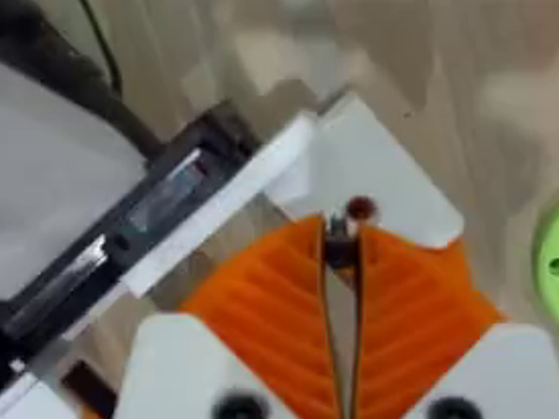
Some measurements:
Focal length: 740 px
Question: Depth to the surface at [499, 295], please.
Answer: 15.7 in

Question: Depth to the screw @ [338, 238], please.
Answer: 7.3 in

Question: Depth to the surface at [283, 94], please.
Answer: 15.3 in

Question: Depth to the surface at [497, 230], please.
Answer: 15.4 in

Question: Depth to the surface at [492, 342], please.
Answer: 6.0 in

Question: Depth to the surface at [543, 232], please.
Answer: 14.8 in

